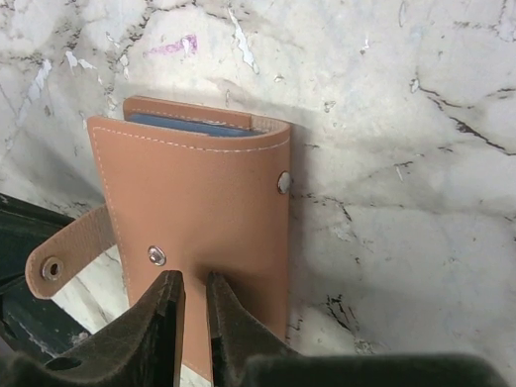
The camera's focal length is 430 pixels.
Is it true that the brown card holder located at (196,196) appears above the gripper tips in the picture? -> yes
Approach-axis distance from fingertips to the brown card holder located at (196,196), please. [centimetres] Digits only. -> 1.2
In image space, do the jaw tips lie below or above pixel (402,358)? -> above
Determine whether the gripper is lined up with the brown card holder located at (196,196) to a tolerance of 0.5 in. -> no
